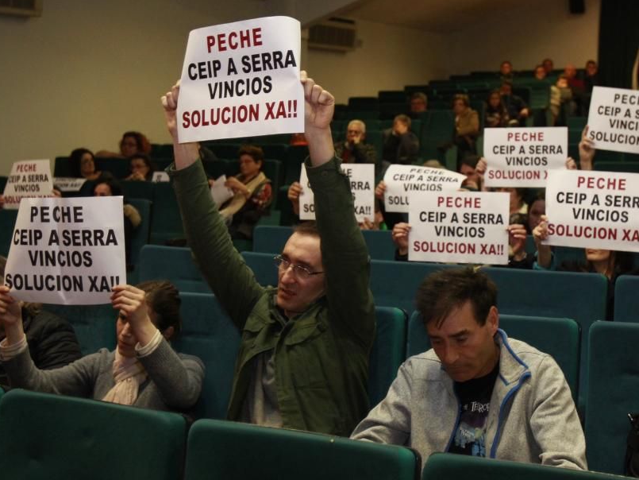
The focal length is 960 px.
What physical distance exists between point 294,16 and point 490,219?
29.7ft

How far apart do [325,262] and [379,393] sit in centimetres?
46

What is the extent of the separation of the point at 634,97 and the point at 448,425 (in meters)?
3.44

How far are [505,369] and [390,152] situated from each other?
22.1 feet

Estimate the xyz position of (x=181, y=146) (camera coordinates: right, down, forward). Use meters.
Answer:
(-0.38, -0.25, 2.61)

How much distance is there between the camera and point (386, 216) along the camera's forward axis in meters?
5.52

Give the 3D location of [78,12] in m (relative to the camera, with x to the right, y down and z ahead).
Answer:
(-2.81, -2.65, 11.13)

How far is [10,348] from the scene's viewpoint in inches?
104

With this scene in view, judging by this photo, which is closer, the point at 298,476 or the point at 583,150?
the point at 298,476

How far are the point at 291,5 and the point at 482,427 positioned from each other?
1123 centimetres

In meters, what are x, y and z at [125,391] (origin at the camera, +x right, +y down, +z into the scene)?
(-0.54, 0.43, 2.69)

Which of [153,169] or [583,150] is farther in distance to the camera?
[153,169]

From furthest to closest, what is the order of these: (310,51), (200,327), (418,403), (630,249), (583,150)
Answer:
(310,51) → (583,150) → (630,249) → (200,327) → (418,403)

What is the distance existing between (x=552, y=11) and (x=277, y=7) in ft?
23.4

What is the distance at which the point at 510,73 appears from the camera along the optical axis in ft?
47.4

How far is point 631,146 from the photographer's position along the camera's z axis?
16.7 ft

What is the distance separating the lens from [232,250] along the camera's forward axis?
2721mm

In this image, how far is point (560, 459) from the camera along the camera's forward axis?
1968 mm

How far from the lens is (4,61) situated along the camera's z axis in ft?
34.5

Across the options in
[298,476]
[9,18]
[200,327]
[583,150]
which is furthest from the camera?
[9,18]

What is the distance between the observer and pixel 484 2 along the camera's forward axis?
17.3 m

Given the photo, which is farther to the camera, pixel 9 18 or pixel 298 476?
pixel 9 18

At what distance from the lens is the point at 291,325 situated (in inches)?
102
